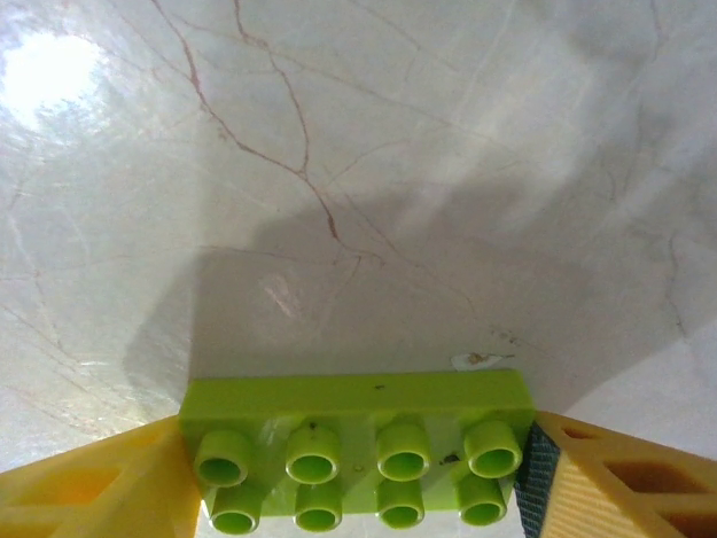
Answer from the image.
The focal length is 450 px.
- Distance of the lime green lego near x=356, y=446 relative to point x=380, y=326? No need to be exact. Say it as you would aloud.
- Two centimetres.
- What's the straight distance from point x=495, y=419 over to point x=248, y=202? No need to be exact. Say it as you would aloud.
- Six centimetres.
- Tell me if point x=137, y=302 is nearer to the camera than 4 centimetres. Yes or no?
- No.
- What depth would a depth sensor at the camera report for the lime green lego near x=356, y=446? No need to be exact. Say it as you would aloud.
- Eight centimetres.
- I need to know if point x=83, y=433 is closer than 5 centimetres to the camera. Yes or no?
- No.
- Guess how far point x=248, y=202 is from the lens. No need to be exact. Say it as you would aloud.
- Seven centimetres.
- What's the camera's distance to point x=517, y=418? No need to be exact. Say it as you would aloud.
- Eight centimetres.
